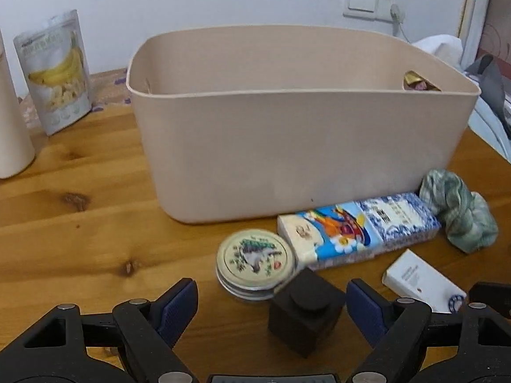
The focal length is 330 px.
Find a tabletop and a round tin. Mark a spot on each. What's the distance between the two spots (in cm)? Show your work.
Tabletop: pixel (52, 225), depth ≈ 25.5 cm
Round tin: pixel (257, 262), depth ≈ 21.7 cm
Offset in the image plane ≈ 19.4 cm
Depth offset = 25.5 − 21.7 = 3.8 cm
Straight-line distance = √(offset in the image plane² + depth offset²) = √(19.4² + 3.8²) = 19.8 cm
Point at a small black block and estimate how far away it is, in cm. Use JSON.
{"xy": [303, 317], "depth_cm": 16.8}
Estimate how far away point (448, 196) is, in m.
0.246
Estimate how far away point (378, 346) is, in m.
0.074
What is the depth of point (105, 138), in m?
0.365
